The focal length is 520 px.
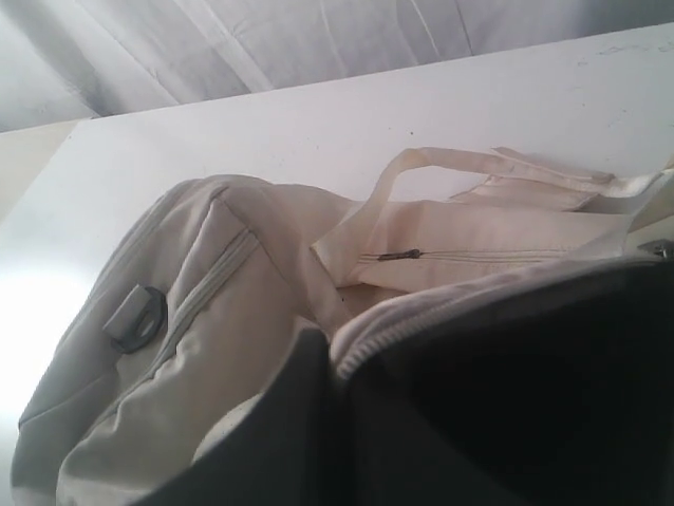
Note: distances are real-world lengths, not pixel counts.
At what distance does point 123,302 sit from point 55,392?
0.067 meters

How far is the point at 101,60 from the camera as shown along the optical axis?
106.2 centimetres

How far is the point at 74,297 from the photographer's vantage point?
2.396 feet

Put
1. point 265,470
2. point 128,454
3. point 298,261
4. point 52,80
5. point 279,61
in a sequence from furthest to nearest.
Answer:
point 52,80
point 279,61
point 298,261
point 128,454
point 265,470

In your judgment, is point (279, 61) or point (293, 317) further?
point (279, 61)

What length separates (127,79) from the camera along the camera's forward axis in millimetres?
1089

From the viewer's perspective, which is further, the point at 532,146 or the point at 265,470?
the point at 532,146

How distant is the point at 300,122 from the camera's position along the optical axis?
708 millimetres

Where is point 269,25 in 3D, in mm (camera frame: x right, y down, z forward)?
(-106, -358, 810)

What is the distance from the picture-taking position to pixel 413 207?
44.8 cm

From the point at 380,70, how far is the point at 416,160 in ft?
1.179

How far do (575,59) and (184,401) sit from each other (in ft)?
1.592

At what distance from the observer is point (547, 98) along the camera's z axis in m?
0.515

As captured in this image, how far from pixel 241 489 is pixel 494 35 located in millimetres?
723

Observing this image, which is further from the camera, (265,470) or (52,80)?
(52,80)

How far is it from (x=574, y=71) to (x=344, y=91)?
0.291 meters

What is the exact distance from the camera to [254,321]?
391mm

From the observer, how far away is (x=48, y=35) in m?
1.039

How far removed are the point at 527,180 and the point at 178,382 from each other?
1.093 feet

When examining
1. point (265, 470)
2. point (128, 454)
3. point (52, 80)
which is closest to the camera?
point (265, 470)

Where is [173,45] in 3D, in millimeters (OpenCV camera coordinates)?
(-298, -378, 942)

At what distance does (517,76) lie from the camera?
55.3cm

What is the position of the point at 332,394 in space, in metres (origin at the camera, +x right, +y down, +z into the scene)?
(-0.001, 0.026, 0.097)
